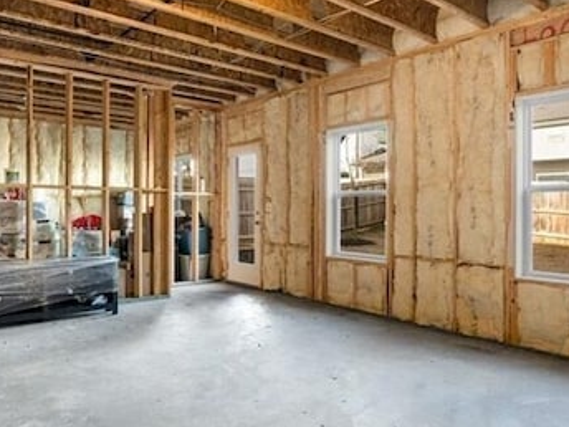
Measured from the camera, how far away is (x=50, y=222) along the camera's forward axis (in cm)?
809

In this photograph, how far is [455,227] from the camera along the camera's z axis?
446cm

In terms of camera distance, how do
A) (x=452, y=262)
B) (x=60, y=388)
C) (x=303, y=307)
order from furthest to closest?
(x=303, y=307), (x=452, y=262), (x=60, y=388)

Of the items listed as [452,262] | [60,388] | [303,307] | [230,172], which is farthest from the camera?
[230,172]

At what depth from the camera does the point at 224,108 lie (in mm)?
7444

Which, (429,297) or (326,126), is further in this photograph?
(326,126)

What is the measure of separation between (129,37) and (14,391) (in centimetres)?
331

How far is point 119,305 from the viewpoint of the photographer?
5830 millimetres

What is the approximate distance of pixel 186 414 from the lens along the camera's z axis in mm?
2756

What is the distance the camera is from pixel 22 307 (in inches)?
189

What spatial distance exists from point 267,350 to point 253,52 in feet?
9.60

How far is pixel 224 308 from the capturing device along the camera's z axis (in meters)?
5.63

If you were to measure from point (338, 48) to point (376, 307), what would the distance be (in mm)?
2788

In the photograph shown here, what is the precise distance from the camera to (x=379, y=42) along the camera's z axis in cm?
468

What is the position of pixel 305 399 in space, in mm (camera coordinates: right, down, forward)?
(125, 1126, 2967)

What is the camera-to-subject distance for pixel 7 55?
5.17 metres

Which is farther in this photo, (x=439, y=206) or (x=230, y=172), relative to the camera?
(x=230, y=172)

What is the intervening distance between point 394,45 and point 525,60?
4.29ft

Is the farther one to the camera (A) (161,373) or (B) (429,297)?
(B) (429,297)

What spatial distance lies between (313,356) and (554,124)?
5.11 metres

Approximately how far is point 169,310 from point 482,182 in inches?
142

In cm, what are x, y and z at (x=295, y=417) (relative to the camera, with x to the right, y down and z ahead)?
(6, 113, 272)

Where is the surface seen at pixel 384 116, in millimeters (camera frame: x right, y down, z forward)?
(1058, -1029, 5079)
